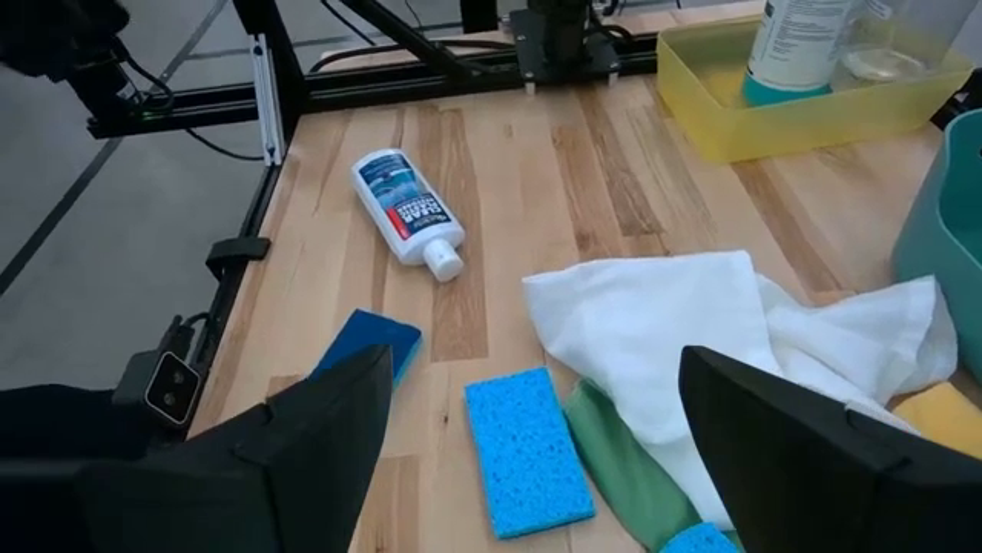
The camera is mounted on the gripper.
Pretend the robot grabs the small yellow slotted plastic tray at (734, 131) and brings it to the bottle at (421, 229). Does the gripper carry it left or right in the frame? -> left
From this view, does the bottle appear narrower than 30 millimetres? Write 1 for yes and 0 for no. -> 0
What camera-frame translation would place the small yellow slotted plastic tray at (734, 131) exactly where the light-blue sponge at (537, 492) is (left/right, up/down, forward/back)? Answer in mm. No need to be exact. -> 210 left, then 278 down, then 179 back
